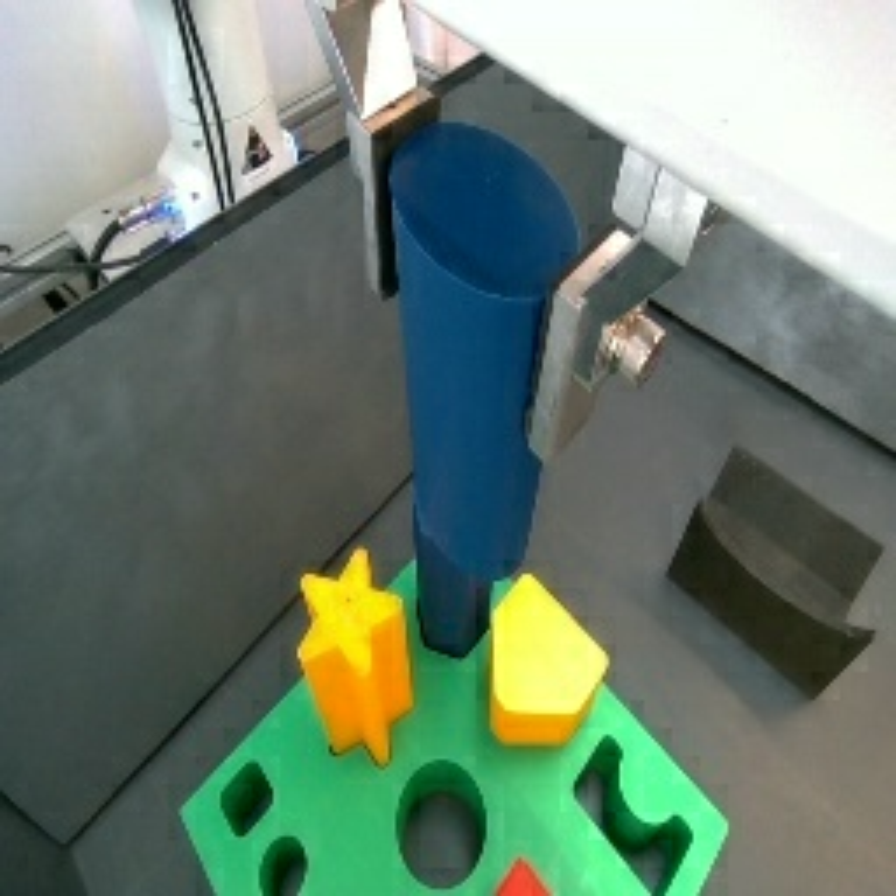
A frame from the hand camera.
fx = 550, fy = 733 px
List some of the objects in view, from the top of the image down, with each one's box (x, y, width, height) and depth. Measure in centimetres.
1. black curved block: [668, 448, 214, 248], 45.2 cm
2. yellow star block: [298, 550, 115, 216], 26.4 cm
3. green shape sorter board: [182, 564, 546, 332], 32.6 cm
4. yellow pentagon block: [490, 574, 119, 172], 30.8 cm

